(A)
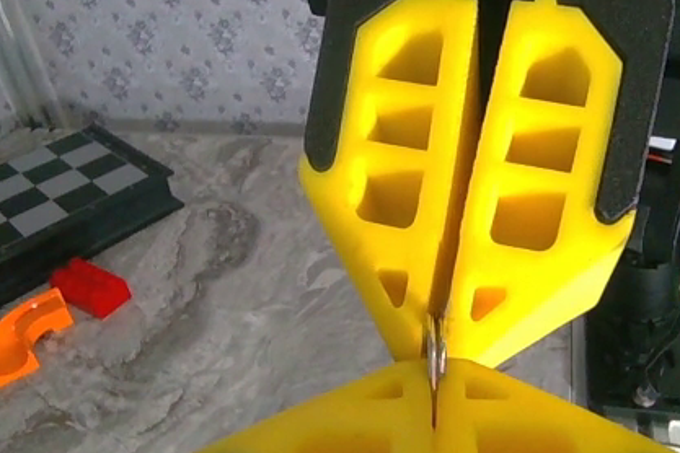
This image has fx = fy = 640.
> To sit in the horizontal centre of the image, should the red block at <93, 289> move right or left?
right
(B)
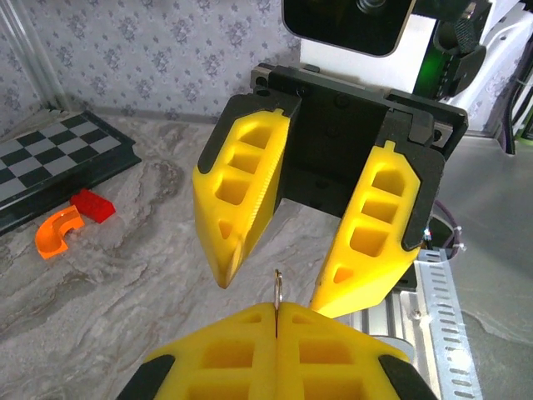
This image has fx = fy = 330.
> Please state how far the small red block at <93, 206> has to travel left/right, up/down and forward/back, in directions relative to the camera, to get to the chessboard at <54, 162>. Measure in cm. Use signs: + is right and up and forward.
[-9.0, 7.2, 4.4]
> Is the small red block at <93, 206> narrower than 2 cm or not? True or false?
False
